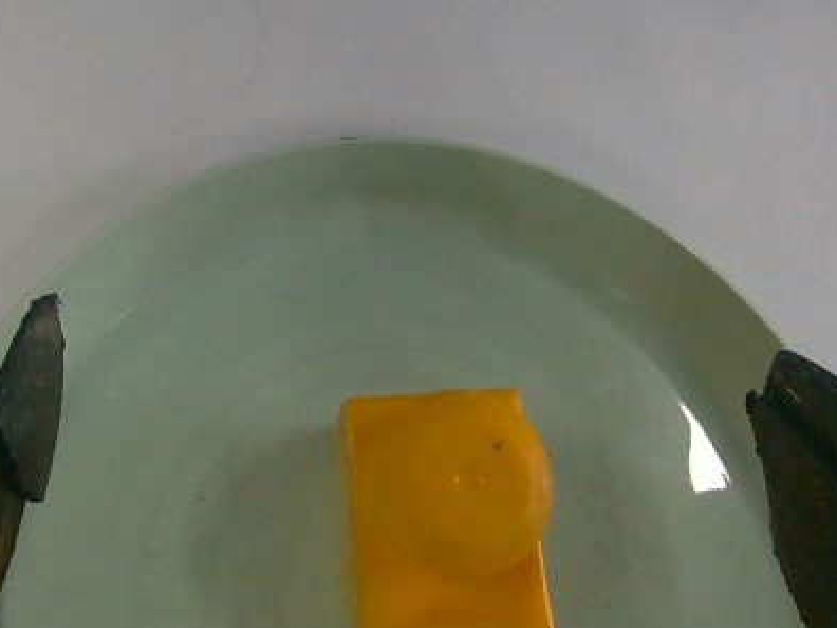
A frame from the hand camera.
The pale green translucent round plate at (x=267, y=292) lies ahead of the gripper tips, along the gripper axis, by 7.7 centimetres.
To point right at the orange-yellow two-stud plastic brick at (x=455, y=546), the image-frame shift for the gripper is down.
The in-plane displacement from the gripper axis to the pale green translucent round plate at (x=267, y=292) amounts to 2.1 centimetres left and 4.2 centimetres down.
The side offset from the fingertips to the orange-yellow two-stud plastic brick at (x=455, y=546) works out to 1.0 centimetres right.
